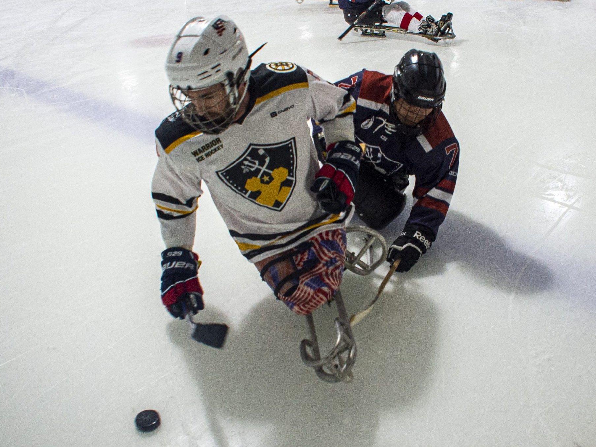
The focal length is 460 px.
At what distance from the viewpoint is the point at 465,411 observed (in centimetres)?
143

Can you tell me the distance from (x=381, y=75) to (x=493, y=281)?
3.20ft

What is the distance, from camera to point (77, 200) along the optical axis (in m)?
2.43

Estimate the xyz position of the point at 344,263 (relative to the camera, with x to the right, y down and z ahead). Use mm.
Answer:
(170, 146, 1692)

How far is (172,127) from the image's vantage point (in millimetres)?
1354

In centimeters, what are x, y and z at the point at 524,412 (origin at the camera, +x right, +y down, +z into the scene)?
(69, 58, 142)

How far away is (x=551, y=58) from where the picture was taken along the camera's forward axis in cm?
379

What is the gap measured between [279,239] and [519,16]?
15.3 ft

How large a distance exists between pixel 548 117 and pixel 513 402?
6.97 ft

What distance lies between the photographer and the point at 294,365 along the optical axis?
158cm

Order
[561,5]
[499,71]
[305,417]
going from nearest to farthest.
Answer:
[305,417] → [499,71] → [561,5]

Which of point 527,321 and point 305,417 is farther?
point 527,321

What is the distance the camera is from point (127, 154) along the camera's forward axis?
9.21 ft

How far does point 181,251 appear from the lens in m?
1.51

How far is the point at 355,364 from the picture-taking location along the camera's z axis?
5.18ft

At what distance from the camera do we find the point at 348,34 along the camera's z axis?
476cm

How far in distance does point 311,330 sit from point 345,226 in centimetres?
42

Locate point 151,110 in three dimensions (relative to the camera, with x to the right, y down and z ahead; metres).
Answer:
(-1.07, -0.82, 3.32)

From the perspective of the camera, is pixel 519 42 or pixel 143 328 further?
pixel 519 42

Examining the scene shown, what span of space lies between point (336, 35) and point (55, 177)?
10.6 ft

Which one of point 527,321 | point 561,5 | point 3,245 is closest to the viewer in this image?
point 527,321

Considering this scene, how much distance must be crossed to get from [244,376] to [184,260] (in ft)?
1.45

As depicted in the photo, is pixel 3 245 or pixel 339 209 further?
pixel 3 245
